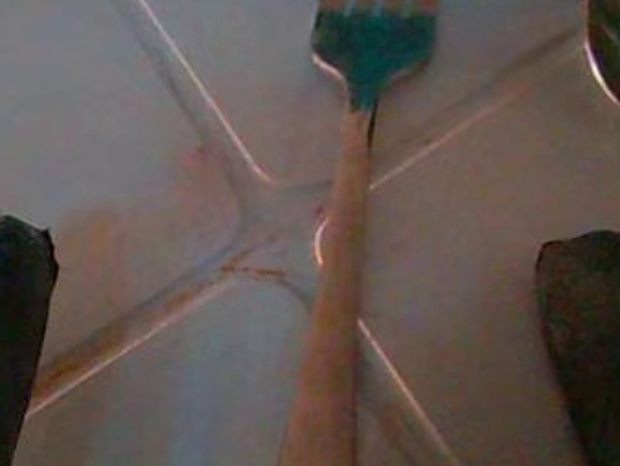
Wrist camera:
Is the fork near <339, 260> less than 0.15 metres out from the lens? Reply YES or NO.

YES

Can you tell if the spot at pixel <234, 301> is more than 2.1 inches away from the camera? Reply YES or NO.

YES

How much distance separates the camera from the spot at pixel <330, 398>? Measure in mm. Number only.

97

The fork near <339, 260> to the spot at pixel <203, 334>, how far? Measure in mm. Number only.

22

